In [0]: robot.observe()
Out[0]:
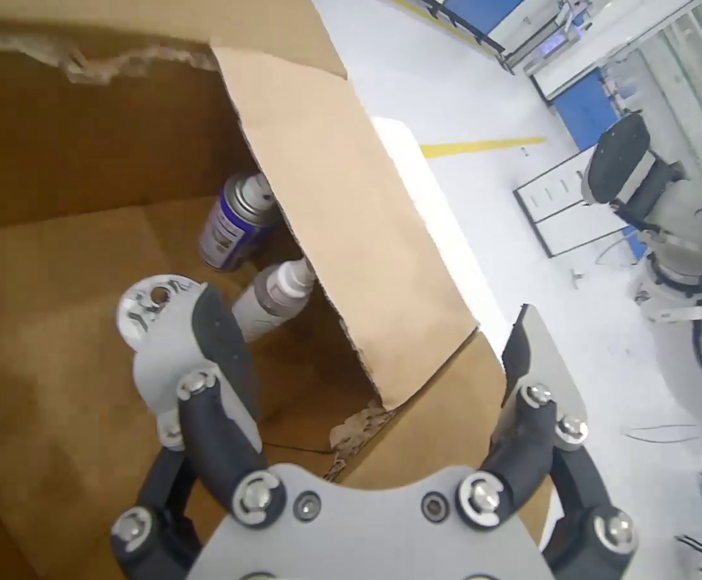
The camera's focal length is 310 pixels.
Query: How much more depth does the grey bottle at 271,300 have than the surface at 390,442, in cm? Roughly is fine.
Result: 5 cm.
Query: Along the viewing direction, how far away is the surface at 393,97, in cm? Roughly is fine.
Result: 200 cm.
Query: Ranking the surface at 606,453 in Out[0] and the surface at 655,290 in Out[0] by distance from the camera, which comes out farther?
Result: The surface at 606,453 in Out[0].
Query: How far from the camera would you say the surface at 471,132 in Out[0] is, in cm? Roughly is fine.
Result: 263 cm.
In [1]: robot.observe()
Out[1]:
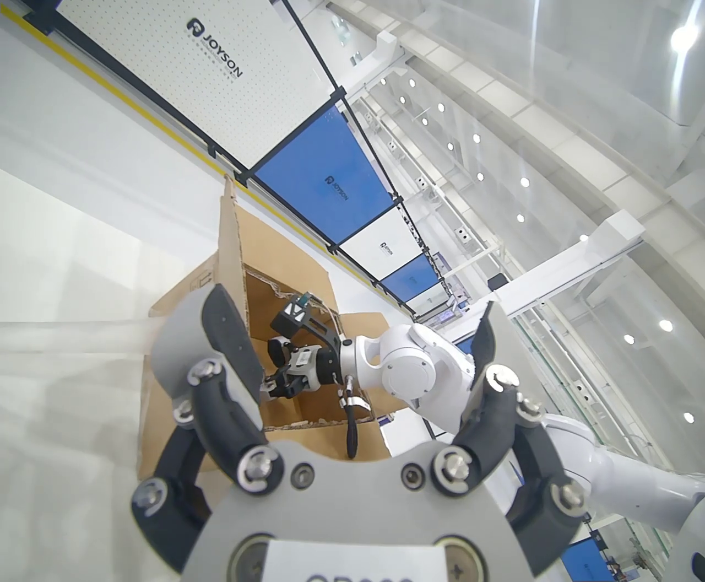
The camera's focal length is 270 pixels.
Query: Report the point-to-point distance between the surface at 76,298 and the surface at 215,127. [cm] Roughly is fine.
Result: 223 cm.
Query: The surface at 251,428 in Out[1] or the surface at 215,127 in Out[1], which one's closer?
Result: The surface at 251,428 in Out[1].
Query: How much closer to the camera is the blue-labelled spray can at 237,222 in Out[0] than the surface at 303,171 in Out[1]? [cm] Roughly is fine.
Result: 235 cm.
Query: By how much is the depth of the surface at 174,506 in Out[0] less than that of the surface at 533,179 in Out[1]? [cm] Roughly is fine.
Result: 521 cm.
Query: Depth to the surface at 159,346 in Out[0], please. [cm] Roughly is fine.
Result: 8 cm.
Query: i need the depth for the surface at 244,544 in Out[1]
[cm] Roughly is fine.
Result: 5 cm.
